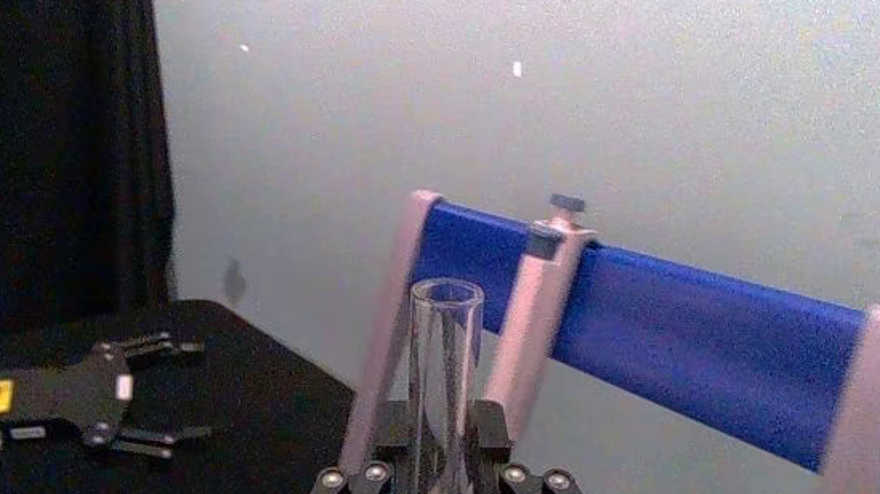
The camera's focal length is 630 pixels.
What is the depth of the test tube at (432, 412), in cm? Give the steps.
Real size ≈ 1.3 cm
Edge pixels: (409, 412), (468, 413)
Size in pixels = √((468 − 409)² + (413 − 412)²) = 59 px
Depth = focal length × real size ÷ size in pixels = 630 × 1.3 ÷ 59 = 13.9 cm
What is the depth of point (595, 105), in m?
0.457
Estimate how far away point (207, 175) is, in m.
0.930
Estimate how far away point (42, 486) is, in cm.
53.3
